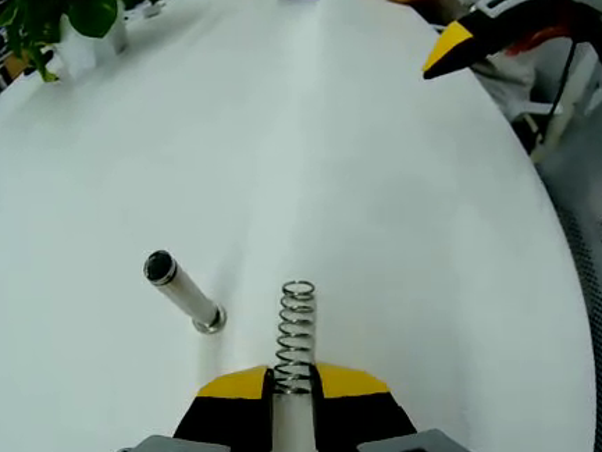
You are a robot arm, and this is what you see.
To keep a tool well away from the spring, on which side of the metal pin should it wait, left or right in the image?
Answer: left
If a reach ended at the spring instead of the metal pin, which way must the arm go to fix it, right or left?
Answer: left
